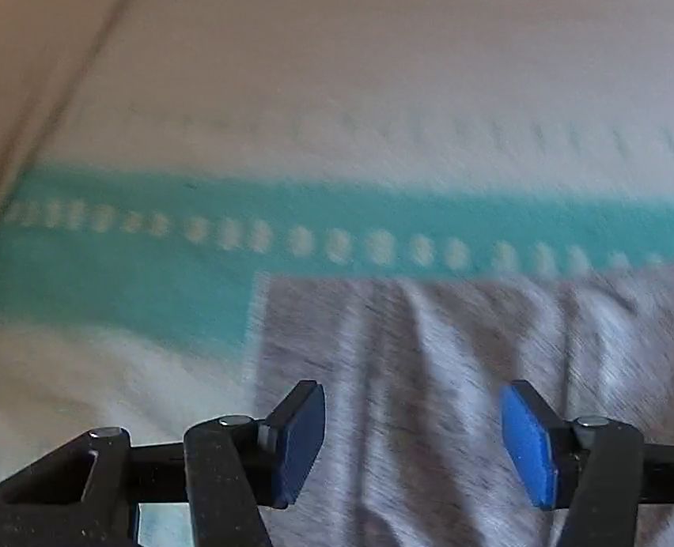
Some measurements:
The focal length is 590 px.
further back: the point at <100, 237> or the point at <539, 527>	the point at <100, 237>
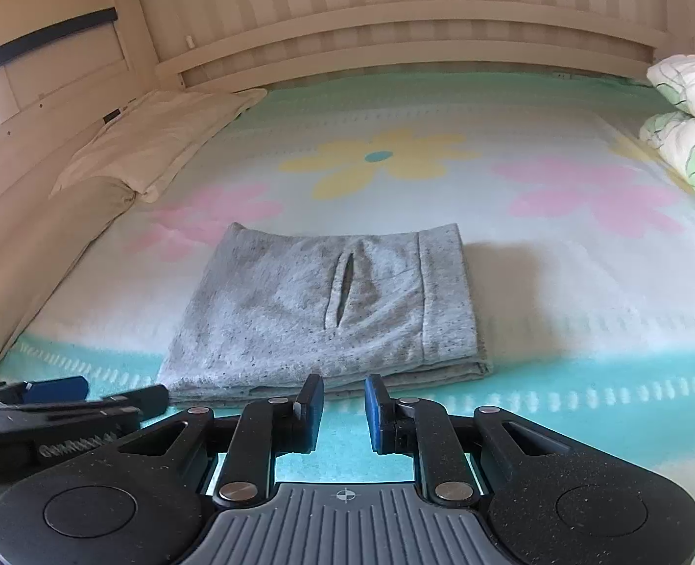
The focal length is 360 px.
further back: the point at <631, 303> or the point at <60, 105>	the point at <60, 105>
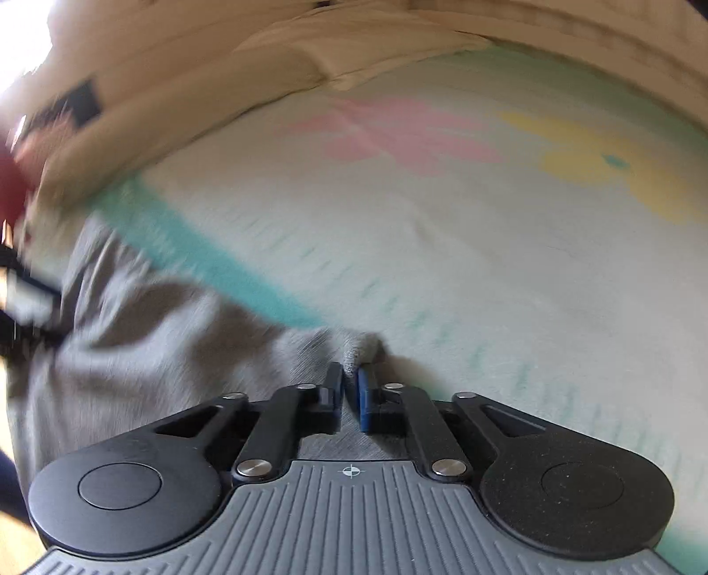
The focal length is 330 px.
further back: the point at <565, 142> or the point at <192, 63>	the point at <192, 63>
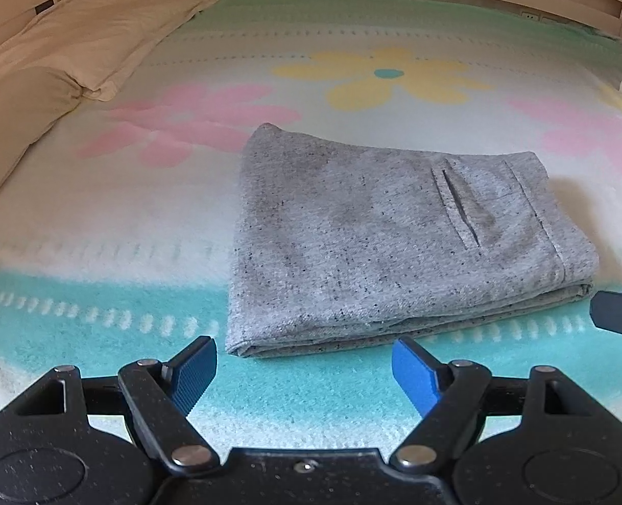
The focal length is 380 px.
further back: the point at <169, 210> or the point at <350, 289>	the point at <169, 210>
